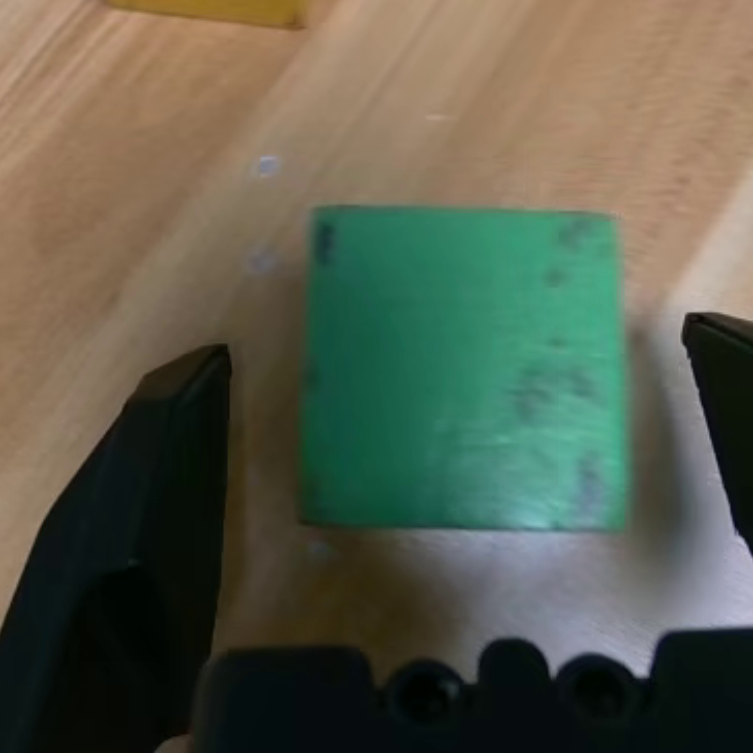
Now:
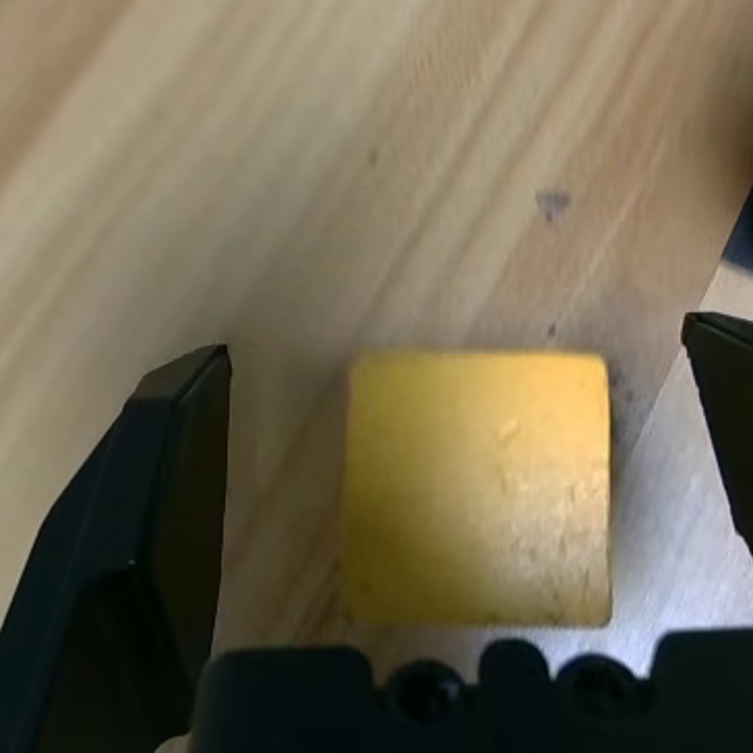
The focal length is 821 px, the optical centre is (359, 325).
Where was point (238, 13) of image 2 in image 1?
out of view
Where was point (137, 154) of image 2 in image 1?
out of view
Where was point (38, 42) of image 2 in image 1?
out of view
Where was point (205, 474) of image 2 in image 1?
on the gripper
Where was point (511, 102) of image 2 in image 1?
out of view
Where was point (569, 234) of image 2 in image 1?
out of view
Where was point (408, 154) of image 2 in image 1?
out of view
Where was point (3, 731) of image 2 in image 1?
on the gripper
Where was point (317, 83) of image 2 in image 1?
out of view
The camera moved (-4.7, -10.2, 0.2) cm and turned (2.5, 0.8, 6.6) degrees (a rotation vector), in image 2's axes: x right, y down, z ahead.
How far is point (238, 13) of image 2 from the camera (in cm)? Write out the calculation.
In image 1: out of view, so can't triangulate
Depth by eye ≈ 18.6 cm
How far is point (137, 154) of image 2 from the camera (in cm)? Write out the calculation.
In image 1: out of view, so can't triangulate
Depth by eye ≈ 17.7 cm
